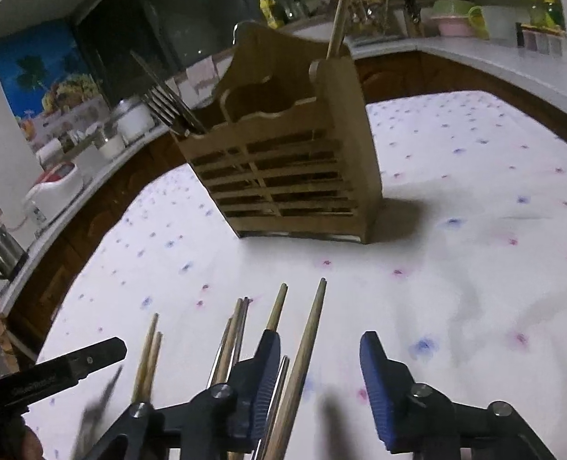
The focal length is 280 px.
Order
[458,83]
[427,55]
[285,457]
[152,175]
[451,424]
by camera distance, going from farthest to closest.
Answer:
[152,175] → [427,55] → [458,83] → [285,457] → [451,424]

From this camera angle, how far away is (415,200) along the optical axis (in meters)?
0.225

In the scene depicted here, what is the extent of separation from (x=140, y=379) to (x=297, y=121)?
232mm

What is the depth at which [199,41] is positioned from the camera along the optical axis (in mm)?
1605

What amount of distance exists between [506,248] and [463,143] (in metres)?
0.176

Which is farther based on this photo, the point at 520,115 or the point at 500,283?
the point at 520,115

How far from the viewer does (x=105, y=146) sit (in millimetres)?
1382

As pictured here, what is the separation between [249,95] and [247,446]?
20.8 cm

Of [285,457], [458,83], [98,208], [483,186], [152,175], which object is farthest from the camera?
[152,175]

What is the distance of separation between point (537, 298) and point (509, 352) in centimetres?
4.2

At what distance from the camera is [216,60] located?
5.056 ft

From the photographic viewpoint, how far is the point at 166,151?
1402 millimetres

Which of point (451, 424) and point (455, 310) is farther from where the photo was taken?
point (455, 310)

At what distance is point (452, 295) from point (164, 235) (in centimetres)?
35.5

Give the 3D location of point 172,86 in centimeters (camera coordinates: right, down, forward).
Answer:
(-77.9, -100.5, 165.6)

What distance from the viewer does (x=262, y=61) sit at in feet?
0.684

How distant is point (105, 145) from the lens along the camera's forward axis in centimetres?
137.7

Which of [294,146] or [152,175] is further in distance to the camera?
[152,175]

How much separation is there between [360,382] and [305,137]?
0.489 ft

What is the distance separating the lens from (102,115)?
180.3 cm

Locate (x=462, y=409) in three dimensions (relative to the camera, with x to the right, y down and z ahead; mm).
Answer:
(53, 54, 60)

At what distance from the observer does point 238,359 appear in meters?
0.175

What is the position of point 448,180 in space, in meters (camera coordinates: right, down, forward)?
(0.152, -0.051, 0.228)
